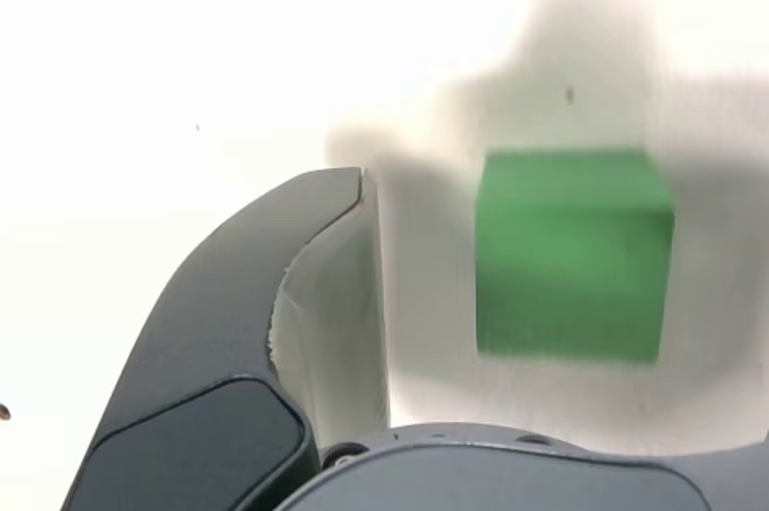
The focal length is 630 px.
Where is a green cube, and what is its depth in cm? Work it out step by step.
Position in the image: (573, 225)
Edge pixels: (476, 247), (668, 258)
Apparent span = sqrt((668 - 476)^2 + (258 - 247)^2) = 192 px
Actual span: about 3.8 cm
Distance from the camera = focal length * actual span / apparent span = 630 * 3.8 / 192 = 12.5 cm
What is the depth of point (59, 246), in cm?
22.0
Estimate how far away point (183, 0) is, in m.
0.173
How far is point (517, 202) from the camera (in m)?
0.130
